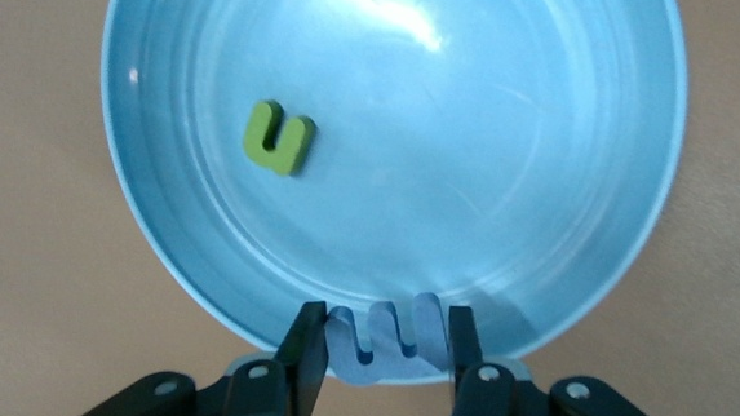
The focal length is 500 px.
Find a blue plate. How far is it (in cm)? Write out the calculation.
Location: (517, 105)
Opposite edges: (102, 102), (686, 102)
Apparent size = 686 - 102 = 584 px
Real size ≈ 19.7 cm
Depth = focal length × real size / apparent size = 500 × 19.7 / 584 = 16.9 cm
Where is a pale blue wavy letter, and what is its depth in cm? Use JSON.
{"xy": [385, 340], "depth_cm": 15.0}
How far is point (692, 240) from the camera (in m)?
0.182
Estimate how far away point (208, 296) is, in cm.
19.0
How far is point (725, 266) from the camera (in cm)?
18.2
